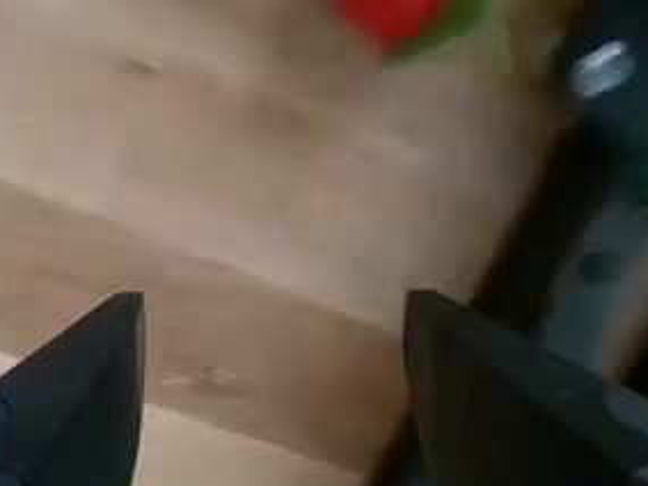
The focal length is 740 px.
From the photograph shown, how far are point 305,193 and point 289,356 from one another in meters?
0.046

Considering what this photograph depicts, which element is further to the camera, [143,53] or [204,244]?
[204,244]

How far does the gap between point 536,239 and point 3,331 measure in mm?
138

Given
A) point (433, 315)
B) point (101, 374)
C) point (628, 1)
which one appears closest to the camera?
point (101, 374)

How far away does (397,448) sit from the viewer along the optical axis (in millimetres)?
223

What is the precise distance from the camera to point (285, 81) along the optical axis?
180 mm

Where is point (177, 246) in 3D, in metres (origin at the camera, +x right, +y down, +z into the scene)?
(-0.038, 0.001, 0.188)

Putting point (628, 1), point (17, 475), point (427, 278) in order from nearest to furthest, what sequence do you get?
point (17, 475) → point (628, 1) → point (427, 278)

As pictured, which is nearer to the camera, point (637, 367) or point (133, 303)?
point (133, 303)

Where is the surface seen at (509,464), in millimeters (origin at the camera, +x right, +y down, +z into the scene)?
(18, 22, 81)

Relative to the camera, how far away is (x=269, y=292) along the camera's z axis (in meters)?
0.199

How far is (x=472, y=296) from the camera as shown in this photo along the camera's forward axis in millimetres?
213

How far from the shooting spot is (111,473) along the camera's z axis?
8.3cm

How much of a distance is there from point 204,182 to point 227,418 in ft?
0.225

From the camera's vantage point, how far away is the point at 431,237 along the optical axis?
0.204 metres

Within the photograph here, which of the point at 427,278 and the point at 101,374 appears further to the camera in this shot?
the point at 427,278

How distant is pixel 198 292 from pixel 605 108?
0.106 m

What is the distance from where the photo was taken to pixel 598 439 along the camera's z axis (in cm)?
6.8

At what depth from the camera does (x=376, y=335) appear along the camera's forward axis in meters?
0.211

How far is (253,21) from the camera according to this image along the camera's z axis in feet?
0.569

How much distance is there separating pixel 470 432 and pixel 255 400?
12.8 cm

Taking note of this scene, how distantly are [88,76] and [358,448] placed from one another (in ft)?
0.424

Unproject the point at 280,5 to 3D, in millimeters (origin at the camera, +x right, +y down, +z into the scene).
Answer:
(-11, -56, 174)
